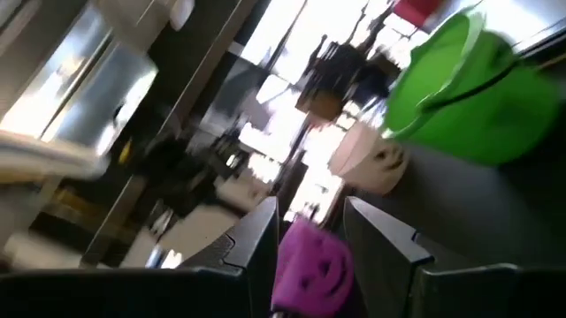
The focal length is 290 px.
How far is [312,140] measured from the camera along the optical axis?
343.0cm

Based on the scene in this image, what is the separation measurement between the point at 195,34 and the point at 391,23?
2404 mm

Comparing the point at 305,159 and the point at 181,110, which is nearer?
the point at 305,159

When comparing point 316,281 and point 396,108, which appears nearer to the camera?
point 396,108

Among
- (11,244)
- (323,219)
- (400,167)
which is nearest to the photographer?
(400,167)

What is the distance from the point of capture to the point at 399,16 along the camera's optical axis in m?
2.920

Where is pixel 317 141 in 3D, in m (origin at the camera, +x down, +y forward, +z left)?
(-0.208, 3.422, -0.335)

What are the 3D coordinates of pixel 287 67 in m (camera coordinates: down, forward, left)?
(-1.204, 3.766, 0.013)

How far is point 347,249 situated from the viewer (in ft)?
1.846

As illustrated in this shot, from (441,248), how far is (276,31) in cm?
410.7

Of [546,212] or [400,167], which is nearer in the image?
[546,212]

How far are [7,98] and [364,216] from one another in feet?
11.038

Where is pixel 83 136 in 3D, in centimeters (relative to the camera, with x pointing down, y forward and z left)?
(-25.1, 312.6, 225.6)

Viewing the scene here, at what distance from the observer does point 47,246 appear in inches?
126.88

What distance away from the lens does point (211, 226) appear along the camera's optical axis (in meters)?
3.276

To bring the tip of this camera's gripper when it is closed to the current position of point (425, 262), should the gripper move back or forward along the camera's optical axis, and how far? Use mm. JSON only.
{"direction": "back", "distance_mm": 50}

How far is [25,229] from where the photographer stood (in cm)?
313.7

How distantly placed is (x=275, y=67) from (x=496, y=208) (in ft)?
12.120

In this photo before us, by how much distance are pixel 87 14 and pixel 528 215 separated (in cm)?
347.7

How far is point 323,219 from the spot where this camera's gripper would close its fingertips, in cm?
73.4

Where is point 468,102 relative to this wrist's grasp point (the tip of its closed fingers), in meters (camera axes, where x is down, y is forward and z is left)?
(-0.071, 0.154, -0.155)

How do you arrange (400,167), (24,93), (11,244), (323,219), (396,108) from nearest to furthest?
(396,108) < (400,167) < (323,219) < (24,93) < (11,244)

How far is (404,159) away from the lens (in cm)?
57.2

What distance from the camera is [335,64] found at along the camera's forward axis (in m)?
2.439

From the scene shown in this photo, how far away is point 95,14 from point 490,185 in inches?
136.50

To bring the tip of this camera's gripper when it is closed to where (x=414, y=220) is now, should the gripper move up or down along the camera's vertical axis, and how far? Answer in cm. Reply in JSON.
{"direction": "down", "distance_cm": 7.7}

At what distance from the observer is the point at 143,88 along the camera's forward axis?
3.547 metres
